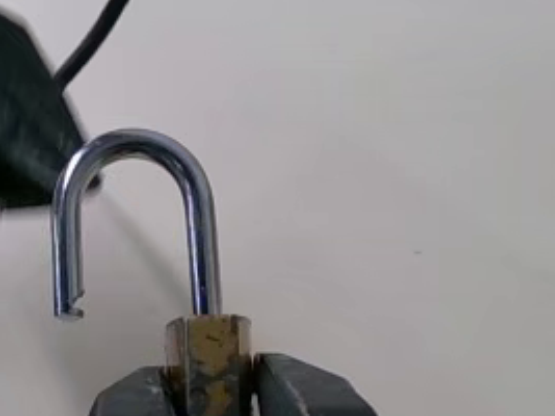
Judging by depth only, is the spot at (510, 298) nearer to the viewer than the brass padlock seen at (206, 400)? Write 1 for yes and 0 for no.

0

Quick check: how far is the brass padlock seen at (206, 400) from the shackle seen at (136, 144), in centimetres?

Approx. 3.6 centimetres

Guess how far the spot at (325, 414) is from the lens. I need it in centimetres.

Approx. 7.7 centimetres

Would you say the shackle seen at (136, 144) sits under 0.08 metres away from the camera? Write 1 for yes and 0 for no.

0

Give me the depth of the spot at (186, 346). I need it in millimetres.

Approx. 95 millimetres

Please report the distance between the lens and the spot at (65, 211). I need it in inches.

Approx. 4.3 inches

